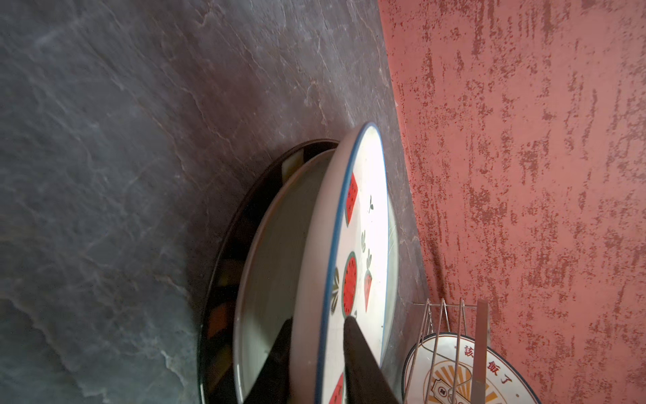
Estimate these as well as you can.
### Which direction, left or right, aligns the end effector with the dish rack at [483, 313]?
That's right.

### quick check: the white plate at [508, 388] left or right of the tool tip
Right for the white plate at [508, 388].

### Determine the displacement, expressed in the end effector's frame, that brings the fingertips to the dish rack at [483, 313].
You'd move 24.1cm right, 20.2cm down and 16.5cm forward.

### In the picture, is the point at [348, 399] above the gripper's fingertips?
No.

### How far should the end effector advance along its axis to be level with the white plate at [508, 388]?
11.0cm.

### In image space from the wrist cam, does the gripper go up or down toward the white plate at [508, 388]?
Nudge it down.

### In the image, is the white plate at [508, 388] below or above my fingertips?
The white plate at [508, 388] appears below the fingertips in the image.

